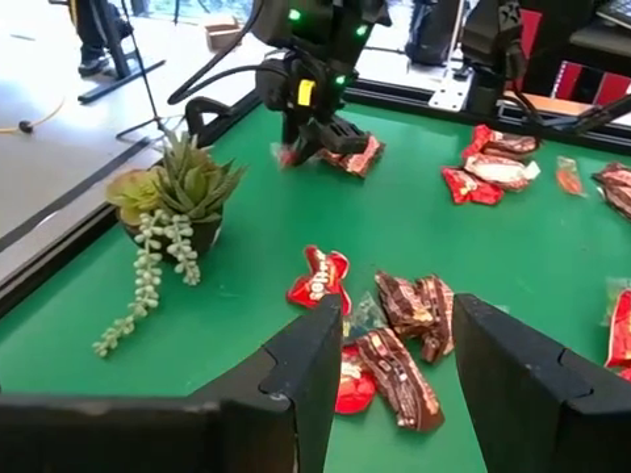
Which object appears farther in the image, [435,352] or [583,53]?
[583,53]

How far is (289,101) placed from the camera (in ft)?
1.657

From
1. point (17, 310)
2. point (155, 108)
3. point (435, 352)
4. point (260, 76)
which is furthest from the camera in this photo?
point (155, 108)

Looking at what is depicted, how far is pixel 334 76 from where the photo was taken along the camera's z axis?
19.05 inches

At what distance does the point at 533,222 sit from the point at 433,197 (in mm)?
122

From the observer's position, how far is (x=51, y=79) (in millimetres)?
2954

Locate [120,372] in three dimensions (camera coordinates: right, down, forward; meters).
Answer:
(-0.160, 0.112, 0.360)

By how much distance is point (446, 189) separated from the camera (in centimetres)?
54.3

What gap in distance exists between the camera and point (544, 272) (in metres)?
0.430

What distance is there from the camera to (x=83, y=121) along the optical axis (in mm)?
2528

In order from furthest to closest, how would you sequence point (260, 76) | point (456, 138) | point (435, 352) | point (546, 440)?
point (456, 138), point (260, 76), point (435, 352), point (546, 440)

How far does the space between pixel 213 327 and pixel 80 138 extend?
239.8 centimetres

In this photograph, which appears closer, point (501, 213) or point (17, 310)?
point (17, 310)

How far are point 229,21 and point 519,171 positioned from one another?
3416mm

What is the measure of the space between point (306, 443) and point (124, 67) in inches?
130.11

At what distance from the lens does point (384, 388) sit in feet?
1.079

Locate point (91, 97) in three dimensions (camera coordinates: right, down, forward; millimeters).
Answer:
(-1386, -861, 2733)

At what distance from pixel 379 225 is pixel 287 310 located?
0.520 feet

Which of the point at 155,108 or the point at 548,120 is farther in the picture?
the point at 155,108

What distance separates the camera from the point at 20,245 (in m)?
1.756

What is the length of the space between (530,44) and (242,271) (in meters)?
0.848

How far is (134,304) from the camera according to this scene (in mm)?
402

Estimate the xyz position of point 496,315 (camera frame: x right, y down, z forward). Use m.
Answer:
(0.038, 0.016, 0.085)
